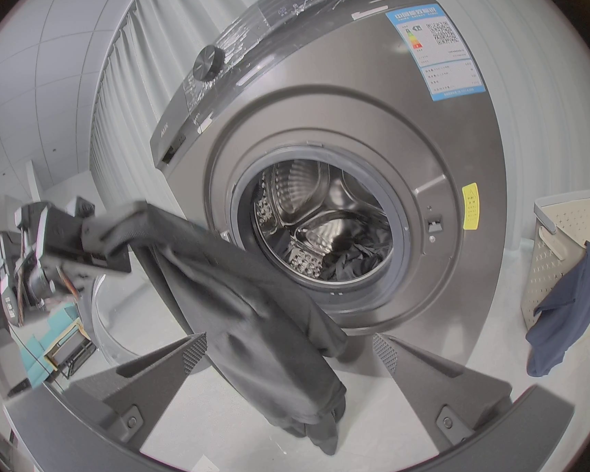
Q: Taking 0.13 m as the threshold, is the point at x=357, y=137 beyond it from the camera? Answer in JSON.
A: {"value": true}
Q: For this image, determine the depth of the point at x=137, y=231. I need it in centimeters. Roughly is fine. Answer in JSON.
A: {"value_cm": 11}
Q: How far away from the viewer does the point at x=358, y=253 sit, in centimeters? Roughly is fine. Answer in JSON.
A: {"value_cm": 54}
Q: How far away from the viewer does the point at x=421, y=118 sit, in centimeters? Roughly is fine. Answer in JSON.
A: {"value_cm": 14}
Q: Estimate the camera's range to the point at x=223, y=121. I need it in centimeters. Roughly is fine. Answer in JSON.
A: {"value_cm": 24}
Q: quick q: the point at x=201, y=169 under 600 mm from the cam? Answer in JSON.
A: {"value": true}
